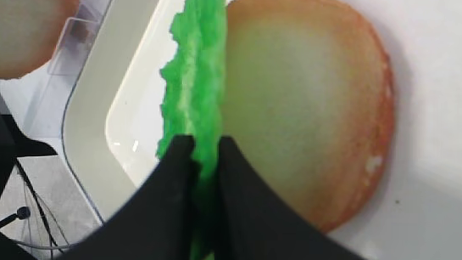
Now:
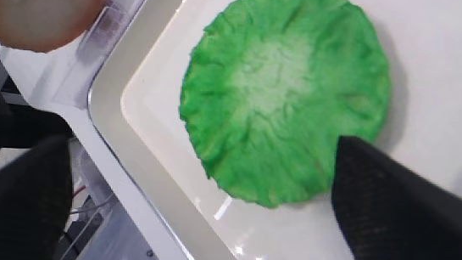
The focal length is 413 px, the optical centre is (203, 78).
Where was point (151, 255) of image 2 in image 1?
out of view
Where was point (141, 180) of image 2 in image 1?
hidden
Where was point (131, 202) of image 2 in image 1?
hidden
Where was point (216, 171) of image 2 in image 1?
hidden
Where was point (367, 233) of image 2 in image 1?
on the gripper
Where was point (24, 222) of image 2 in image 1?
on the gripper
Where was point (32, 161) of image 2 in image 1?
on the gripper
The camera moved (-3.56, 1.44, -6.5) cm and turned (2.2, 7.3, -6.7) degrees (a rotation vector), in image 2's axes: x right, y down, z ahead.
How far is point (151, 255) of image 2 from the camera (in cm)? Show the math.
Same point in image 1: out of view, so can't triangulate
Estimated depth ≈ 55.7 cm
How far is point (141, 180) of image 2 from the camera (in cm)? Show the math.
Same point in image 1: hidden, so can't triangulate
Estimated depth ≈ 26.8 cm
